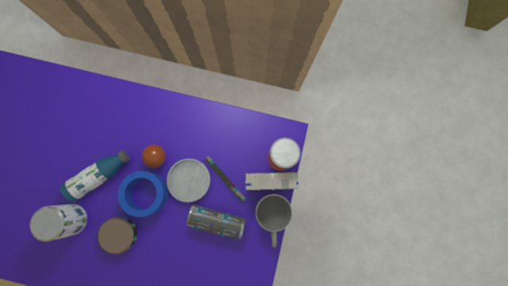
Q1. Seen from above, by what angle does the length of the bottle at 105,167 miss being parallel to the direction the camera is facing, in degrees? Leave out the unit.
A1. 52

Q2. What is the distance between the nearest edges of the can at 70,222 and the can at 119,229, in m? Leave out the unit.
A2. 0.044

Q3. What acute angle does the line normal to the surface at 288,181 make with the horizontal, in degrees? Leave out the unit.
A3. 90

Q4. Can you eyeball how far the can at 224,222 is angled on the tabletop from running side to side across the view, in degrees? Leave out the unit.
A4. 14

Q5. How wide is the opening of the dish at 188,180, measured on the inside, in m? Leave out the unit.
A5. 0.099

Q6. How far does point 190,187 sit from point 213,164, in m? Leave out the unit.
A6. 0.078

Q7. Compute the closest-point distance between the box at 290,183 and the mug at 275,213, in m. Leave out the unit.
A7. 0.012

